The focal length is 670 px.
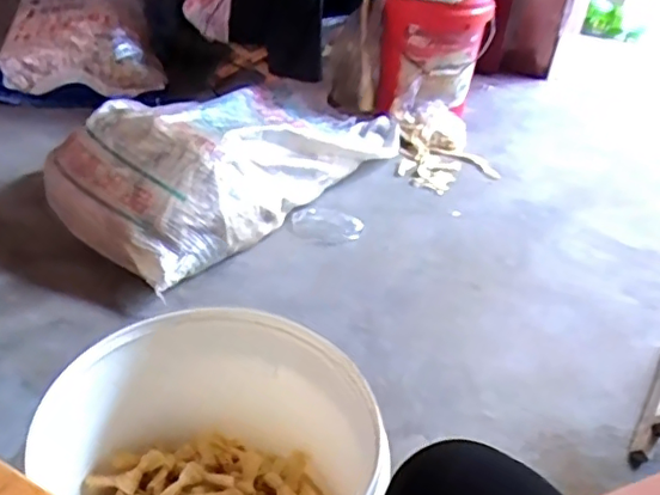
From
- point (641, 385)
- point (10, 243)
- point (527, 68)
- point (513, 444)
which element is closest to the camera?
point (513, 444)

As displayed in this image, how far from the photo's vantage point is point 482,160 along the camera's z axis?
1870 mm

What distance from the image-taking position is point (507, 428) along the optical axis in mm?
1080

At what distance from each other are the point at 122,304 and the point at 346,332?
1.383 feet

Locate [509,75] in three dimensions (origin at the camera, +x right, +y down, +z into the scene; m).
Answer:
(0.683, -0.652, 2.533)

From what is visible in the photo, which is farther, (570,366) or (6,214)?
(6,214)

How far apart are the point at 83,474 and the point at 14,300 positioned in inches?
25.91

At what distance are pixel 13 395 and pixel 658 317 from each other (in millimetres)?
1208

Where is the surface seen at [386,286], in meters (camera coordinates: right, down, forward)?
(0.113, 0.077, 1.329)

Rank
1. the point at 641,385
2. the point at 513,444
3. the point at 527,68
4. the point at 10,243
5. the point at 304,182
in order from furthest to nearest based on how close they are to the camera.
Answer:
the point at 527,68
the point at 304,182
the point at 10,243
the point at 641,385
the point at 513,444

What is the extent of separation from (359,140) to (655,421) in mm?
1072

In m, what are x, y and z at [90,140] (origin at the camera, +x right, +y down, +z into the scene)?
(-0.487, -0.217, 1.355)

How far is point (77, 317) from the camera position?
1.196 metres

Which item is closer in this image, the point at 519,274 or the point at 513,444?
the point at 513,444

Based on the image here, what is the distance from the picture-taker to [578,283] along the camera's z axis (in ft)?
4.684

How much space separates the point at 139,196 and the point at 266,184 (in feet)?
0.888

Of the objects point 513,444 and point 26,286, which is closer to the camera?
point 513,444

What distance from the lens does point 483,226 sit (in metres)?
1.601

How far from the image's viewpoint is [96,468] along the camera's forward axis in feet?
2.235

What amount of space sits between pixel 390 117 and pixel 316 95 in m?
0.227

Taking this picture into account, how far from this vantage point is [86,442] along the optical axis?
66.3cm

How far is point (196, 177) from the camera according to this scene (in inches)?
51.04

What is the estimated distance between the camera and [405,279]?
1365mm
